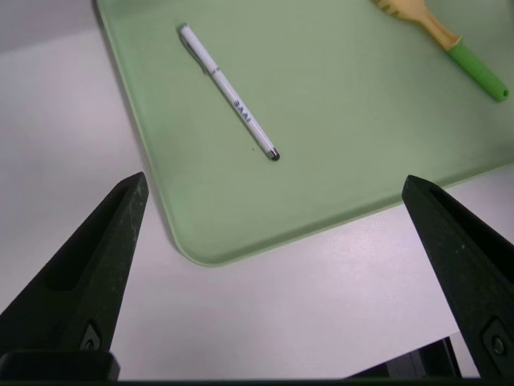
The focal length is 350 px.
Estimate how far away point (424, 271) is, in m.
0.329
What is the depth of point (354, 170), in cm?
31.8
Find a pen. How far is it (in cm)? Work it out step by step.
Pixel: (227, 91)
Edges: (180, 26), (277, 160)
Size in the image = sqrt((277 - 180)^2 + (160 - 26)^2) = 165 px
Real size: about 14.0 cm
Depth = focal length * real size / size in the image = 350 * 14.0 / 165 = 29.7 cm
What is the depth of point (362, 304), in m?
0.322
